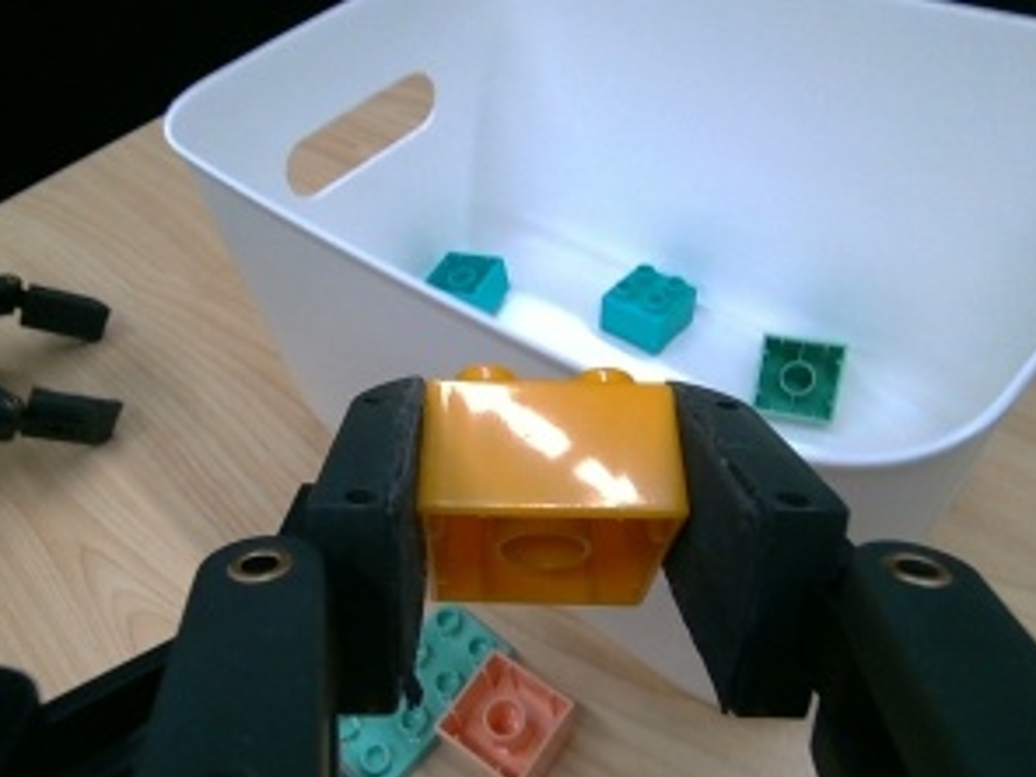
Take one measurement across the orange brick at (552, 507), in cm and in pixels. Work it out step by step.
True size ~ 3.1 cm
Opposite edges: (550, 604), (556, 384)
Apparent size = sqrt((556 - 550)**2 + (604 - 384)**2) = 220 px
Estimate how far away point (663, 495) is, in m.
0.092
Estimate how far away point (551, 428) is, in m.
0.098
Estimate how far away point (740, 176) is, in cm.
30.8
